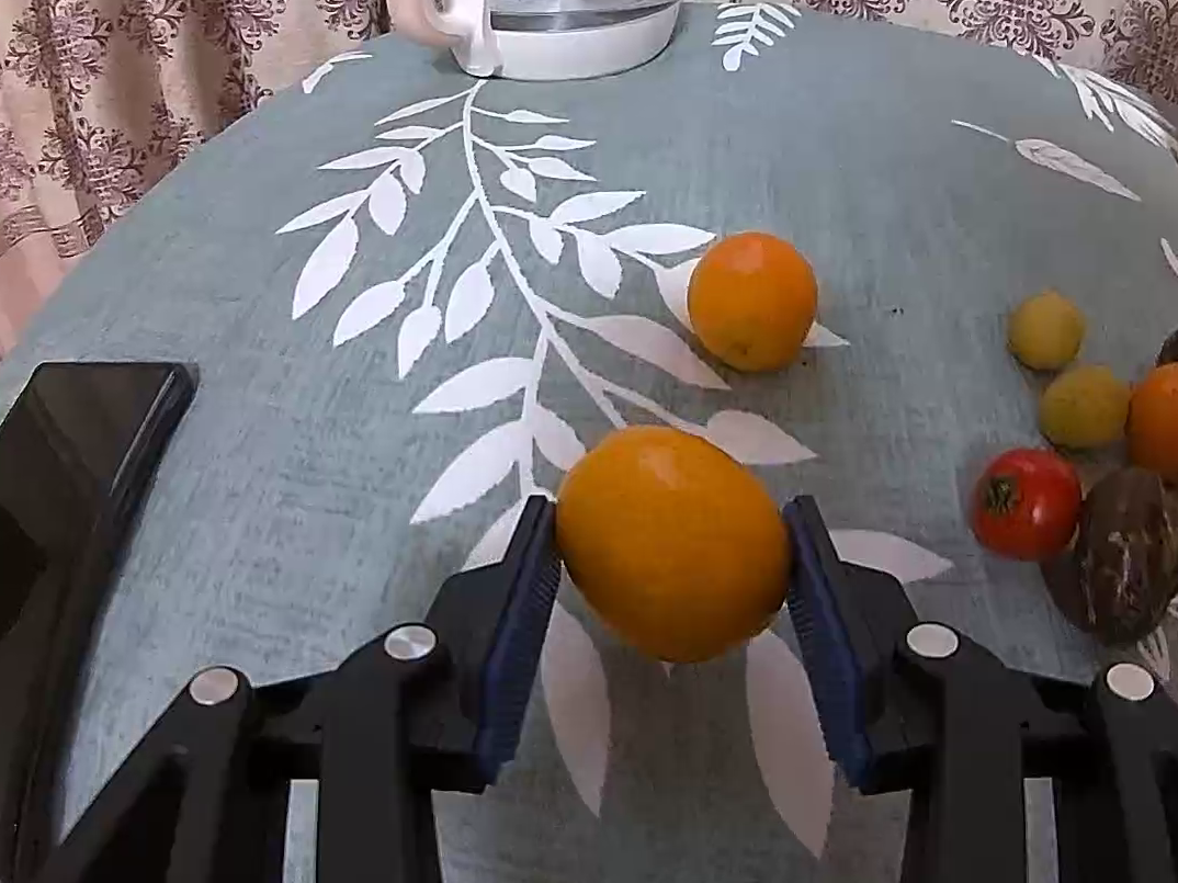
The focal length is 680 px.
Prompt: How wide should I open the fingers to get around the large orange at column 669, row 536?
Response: 42mm.

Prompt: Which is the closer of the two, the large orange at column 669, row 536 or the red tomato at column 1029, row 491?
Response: The large orange.

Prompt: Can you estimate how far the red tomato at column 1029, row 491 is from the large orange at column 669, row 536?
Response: 92mm.

